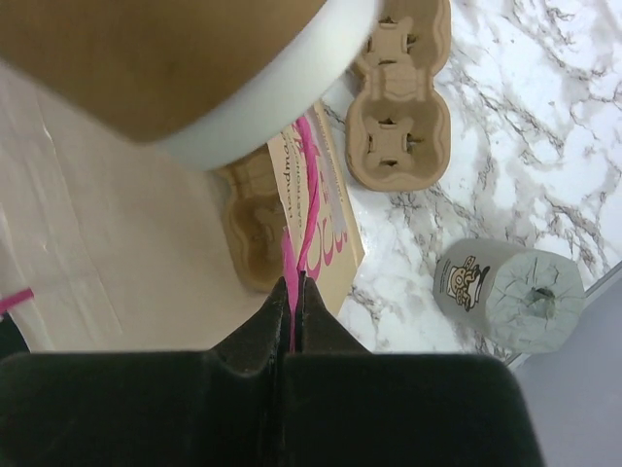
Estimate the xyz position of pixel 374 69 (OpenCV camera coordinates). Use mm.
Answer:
(62, -167, 383)

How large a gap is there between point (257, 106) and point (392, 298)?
0.420m

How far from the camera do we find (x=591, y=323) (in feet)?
1.631

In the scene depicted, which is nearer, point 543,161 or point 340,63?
point 340,63

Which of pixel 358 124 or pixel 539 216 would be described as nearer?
pixel 358 124

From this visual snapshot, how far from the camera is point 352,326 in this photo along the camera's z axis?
1.505 ft

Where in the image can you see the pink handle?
(314, 194)

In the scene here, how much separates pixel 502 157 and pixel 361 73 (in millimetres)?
212

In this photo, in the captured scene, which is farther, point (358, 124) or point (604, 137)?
point (604, 137)

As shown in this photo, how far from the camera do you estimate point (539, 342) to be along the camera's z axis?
1.177 feet

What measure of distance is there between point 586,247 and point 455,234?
0.181 m

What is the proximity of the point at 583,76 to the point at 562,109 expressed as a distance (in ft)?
0.160

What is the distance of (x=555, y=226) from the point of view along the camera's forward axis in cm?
47.8

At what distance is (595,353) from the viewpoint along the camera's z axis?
469 millimetres

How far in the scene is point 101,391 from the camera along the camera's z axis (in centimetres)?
3.2

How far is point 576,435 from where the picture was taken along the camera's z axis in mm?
418

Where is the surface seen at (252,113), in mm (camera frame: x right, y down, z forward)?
(-11, -21, 67)

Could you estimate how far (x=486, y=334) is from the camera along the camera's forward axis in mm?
368
